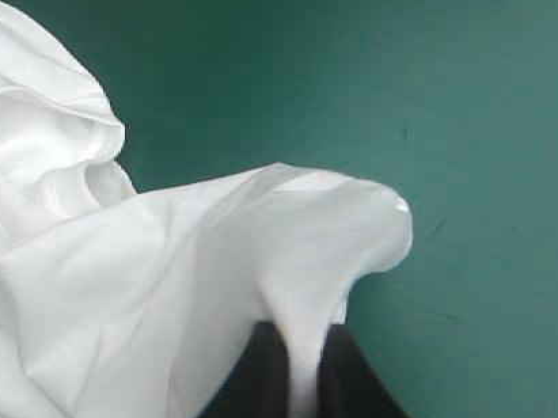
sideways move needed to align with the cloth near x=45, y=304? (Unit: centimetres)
10.0cm to the left
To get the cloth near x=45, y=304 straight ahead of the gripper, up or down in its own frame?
Down
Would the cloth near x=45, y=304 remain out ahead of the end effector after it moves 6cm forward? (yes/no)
Yes
